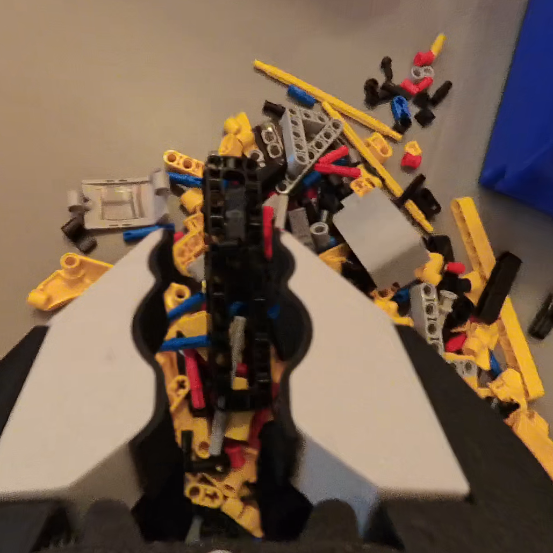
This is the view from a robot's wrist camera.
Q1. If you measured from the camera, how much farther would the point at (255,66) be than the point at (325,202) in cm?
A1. approx. 3.0 cm

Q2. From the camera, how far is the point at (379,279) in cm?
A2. approx. 18.5 cm

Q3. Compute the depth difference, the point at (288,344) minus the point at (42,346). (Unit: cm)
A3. approx. 2.4 cm

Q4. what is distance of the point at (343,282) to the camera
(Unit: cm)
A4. approx. 11.0 cm

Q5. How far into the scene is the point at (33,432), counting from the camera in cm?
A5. approx. 6.6 cm

